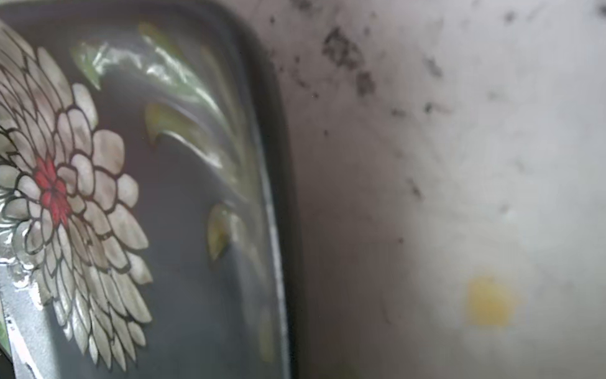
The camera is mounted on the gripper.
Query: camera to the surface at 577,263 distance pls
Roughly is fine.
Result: 0.06 m.
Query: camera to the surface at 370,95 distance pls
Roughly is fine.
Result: 0.07 m.
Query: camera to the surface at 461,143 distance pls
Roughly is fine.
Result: 0.06 m.
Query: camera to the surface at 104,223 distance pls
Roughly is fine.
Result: 0.12 m.
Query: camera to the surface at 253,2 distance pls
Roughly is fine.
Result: 0.08 m.
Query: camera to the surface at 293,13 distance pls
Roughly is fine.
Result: 0.08 m.
